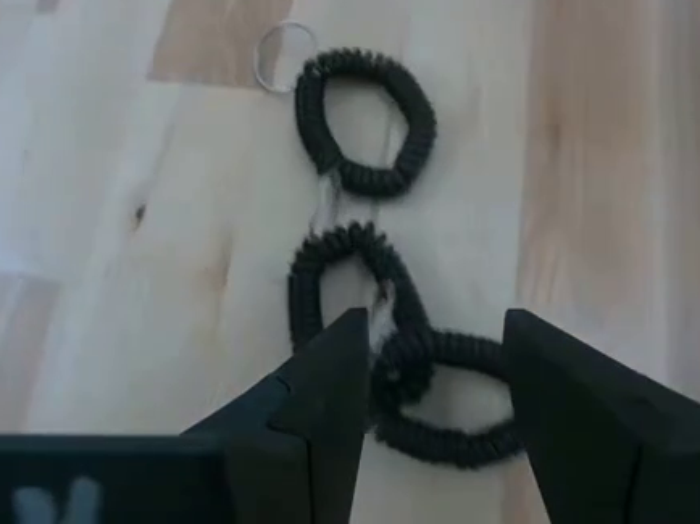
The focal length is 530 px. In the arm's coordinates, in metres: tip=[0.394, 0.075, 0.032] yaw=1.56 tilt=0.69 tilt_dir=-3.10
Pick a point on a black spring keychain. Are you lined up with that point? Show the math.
Black spring keychain: at (420, 347)
Where the gripper would land if lowered vertically: (432, 346)
Gap right in the picture ≈ -0.003 m
Gap up in the picture ≈ -0.001 m
Picture right, in the arm's axes = (cos(yaw), sin(yaw)) = (cos(1.56), sin(1.56)) = (0.011, 1.000)
Picture up, in the arm's axes = (-sin(yaw), cos(yaw)) = (-1.000, 0.011)
Move = gap right × picture right + gap up × picture up = -0.003 × (0.011, 1.000) + (-0.001) × (-1.000, 0.011) = (0.001, -0.003) m
Goal = tip + move = (0.394, 0.075) + (0.001, -0.003) = (0.395, 0.072) m
Distance to move = √(0.001² + (-0.003)²) = 0.003 m
Lined up (within 0.02 m)? 0.003 < 0.02, so yes
